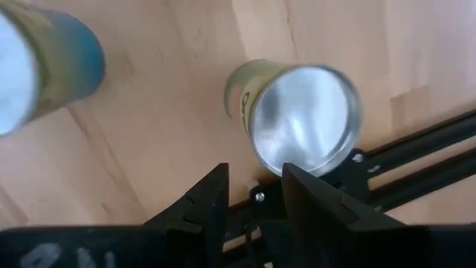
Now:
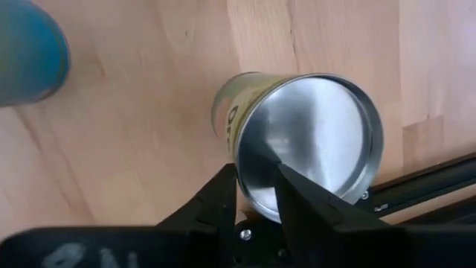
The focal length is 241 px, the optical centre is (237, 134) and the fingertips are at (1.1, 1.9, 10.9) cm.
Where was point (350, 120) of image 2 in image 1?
[337, 99]
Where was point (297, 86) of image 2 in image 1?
[295, 75]
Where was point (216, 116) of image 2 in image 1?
[229, 98]
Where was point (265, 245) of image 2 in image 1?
[275, 205]
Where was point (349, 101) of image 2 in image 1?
[336, 84]
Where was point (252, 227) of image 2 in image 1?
[265, 190]
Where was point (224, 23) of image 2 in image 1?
[231, 20]
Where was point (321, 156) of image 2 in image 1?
[316, 129]
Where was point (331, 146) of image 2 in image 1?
[324, 120]
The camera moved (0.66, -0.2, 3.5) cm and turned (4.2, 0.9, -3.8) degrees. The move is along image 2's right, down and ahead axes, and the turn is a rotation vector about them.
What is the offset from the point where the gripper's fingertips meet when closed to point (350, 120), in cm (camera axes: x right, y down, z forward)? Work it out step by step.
In image 1: (337, 99)
Lens distortion: small
With the camera's turn undone = (337, 99) rotated by (-4.2, -0.9, 3.8) degrees = (333, 124)
Parallax in x = 333 − 350 = -17 px
Pixels from centre = 333 − 237 = 96 px
Depth = (focal length × move right − pixels from centre × move ahead) ÷ parallax = (241 × 0.66 − 96 × 3.5) ÷ (-17) = (159.06 − 336) ÷ (-17) = -176.94 ÷ (-17) = 10.4 cm
Right of the camera = (x − centre x) × depth ÷ focal length = (350 − 237) × 10.4 ÷ 241 = 4.9 cm
Down from the camera = (y − centre y) × depth ÷ focal length = (120 − 134) × 10.4 ÷ 241 = -0.6 cm
From the fingertips = (right, down, depth) − fingertips = (4.9, -0.6, 10.4) − (1.1, 1.9, 10.9) = (3.8, -2.5, -0.5) cm
If I closed now, would that point be between the fingertips? no
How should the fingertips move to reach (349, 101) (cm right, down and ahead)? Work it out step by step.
In image 1: (336, 84)
Lens distortion: small
With the camera's turn undone = (336, 84) rotated by (-4.2, -0.9, 3.8) degrees = (333, 109)
Parallax in x = 333 − 349 = -16 px
Pixels from centre = 333 − 237 = 96 px
Depth = (focal length × move right − pixels from centre × move ahead) ÷ parallax = (241 × 0.66 − 96 × 3.5) ÷ (-16) = (159.06 − 336) ÷ (-16) = -176.94 ÷ (-16) = 11.1 cm
Right of the camera = (x − centre x) × depth ÷ focal length = (349 − 237) × 11.1 ÷ 241 = 5.2 cm
Down from the camera = (y − centre y) × depth ÷ focal length = (101 − 134) × 11.1 ÷ 241 = -1.5 cm
From the fingertips = (right, down, depth) − fingertips = (5.2, -1.5, 11.1) − (1.1, 1.9, 10.9) = (4.1, -3.4, 0.2) cm
If I closed now, would that point be between the fingertips? no
